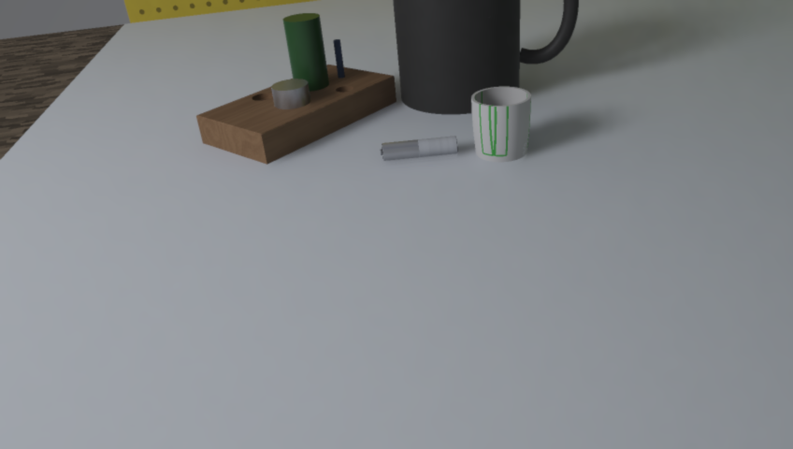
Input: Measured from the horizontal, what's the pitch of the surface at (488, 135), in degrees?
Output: Roughly 87°.
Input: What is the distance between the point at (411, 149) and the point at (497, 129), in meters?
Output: Roughly 0.051 m.
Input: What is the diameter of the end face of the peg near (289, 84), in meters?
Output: Roughly 0.024 m.
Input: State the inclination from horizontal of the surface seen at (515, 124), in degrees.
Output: Roughly 88°.
